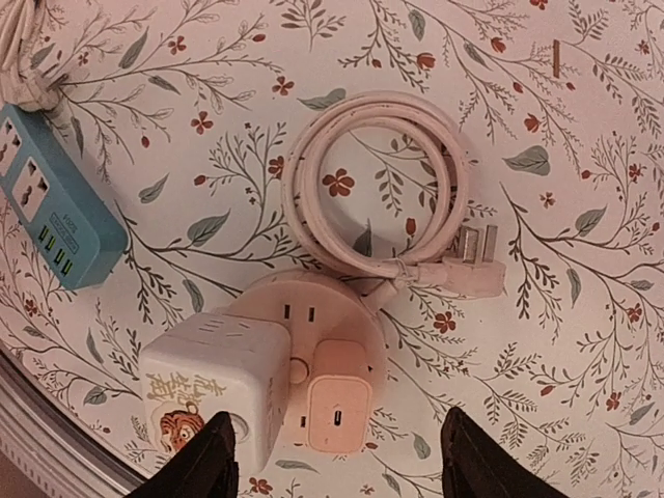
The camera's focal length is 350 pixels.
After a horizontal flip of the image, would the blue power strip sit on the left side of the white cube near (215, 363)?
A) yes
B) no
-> B
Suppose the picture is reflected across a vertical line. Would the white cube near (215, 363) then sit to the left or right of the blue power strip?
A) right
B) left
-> B
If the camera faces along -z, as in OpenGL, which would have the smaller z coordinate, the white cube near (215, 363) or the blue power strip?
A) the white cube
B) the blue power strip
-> B
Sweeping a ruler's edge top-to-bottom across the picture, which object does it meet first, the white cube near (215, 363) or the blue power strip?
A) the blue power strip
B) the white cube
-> A
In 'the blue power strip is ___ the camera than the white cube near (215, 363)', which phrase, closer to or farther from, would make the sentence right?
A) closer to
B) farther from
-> B
